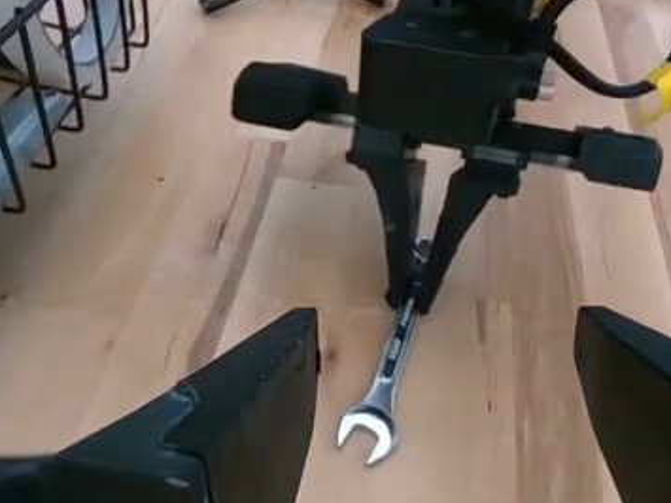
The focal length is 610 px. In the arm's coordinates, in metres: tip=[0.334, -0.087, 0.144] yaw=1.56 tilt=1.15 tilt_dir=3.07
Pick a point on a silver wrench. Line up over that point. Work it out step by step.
Silver wrench: pixel (367, 416)
Going straight down, the gripper lands: below the image
Error right in the image ≈ -0.005 m
Error up in the image ≈ 0.064 m
Image right, in the arm's axes = (cos(yaw), sin(yaw)) = (cos(1.56), sin(1.56)) = (0.011, 1.000)
Image up, in the arm's axes = (-sin(yaw), cos(yaw)) = (-1.000, 0.011)
Move = error right · image right + error up · image up = -0.005 · (0.011, 1.000) + 0.064 · (-1.000, 0.011) = (-0.064, -0.004) m
Target = tip + move = (0.334, -0.087) + (-0.064, -0.004) = (0.270, -0.091) m
Length of the move = √((-0.064)² + (-0.004)²) = 0.064 m
Lined up before moving (within 0.02 m)? 0.064 ≥ 0.02, so no
